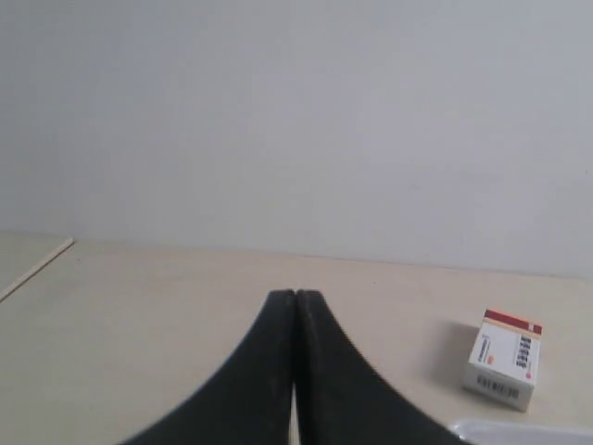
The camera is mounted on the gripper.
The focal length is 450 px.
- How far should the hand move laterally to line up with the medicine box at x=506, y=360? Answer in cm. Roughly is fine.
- Right by 21 centimeters.
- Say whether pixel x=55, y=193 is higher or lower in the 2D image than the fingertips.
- Higher.
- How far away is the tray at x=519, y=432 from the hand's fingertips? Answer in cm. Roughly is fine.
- 38 centimeters.
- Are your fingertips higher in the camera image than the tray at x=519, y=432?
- Yes.
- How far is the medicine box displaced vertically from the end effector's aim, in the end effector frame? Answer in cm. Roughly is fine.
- Down by 23 centimeters.
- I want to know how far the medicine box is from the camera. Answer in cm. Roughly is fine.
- 45 centimeters.
